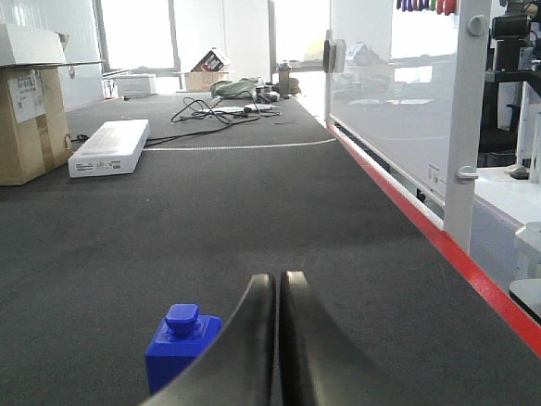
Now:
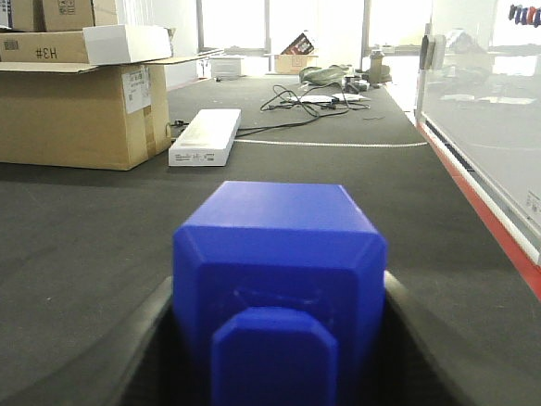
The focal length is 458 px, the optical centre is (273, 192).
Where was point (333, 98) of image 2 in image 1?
[246, 108]
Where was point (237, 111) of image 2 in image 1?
[145, 121]
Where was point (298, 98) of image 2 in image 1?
[210, 109]
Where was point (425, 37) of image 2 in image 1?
[326, 42]
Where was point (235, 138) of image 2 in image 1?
[144, 147]
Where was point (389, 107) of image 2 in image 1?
[299, 113]
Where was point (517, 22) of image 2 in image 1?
[404, 10]
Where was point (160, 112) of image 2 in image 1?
[57, 122]
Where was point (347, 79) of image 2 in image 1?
[258, 90]
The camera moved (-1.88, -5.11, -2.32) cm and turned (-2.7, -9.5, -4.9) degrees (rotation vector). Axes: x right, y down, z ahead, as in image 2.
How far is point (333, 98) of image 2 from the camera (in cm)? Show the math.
In image 1: (246, 108)
Lens distortion: small
With the camera's turn undone = (246, 108) rotated by (2.7, 9.5, 4.9) degrees = (331, 86)
Shift in y = 86 − 98 = -12 px
Pixels from centre = 86 − 192 = -106 px
Depth = (focal length × move down − pixels from centre × move ahead) / shift = (458 × (-5.11) − (-106) × (-2.32)) / (-12) = (-2340.38 − 245.92) / (-12) = -2586.3 / (-12) = 215.5 cm
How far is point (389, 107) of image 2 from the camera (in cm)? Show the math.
In image 1: (299, 113)
Lens distortion: small
With the camera's turn undone = (299, 113) rotated by (2.7, 9.5, 4.9) degrees = (385, 94)
Shift in y = 94 − 107 = -13 px
Pixels from centre = 94 − 192 = -98 px
Depth = (focal length × move down − pixels from centre × move ahead) / shift = (458 × (-5.11) − (-98) × (-2.32)) / (-13) = (-2340.38 − 227.36) / (-13) = -2567.74 / (-13) = 197.5 cm
